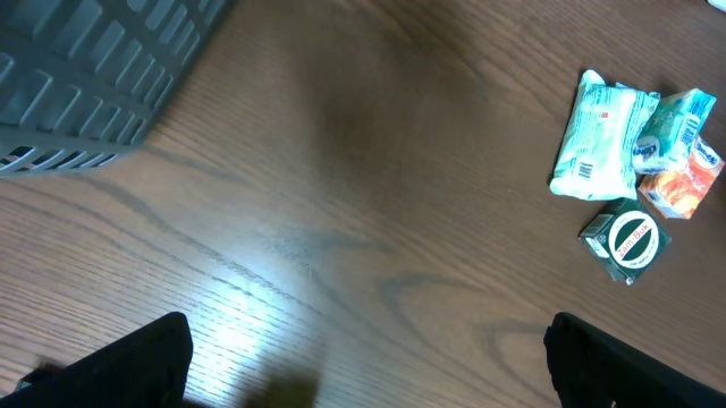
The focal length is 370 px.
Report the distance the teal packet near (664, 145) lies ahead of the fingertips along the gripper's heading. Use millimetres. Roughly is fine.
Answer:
251 millimetres
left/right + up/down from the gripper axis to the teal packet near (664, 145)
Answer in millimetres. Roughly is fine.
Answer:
271 millimetres to the right, then 25 millimetres down
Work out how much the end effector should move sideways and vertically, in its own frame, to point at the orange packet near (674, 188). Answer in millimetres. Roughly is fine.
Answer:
299 millimetres to the right, then 69 millimetres down
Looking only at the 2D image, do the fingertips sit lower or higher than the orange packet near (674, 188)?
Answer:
Lower
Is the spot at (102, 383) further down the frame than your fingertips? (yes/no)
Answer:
Yes
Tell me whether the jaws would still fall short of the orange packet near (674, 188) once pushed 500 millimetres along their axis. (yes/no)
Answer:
No
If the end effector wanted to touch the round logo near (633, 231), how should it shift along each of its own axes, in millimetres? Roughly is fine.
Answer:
259 millimetres to the right, then 107 millimetres down, then 236 millimetres forward
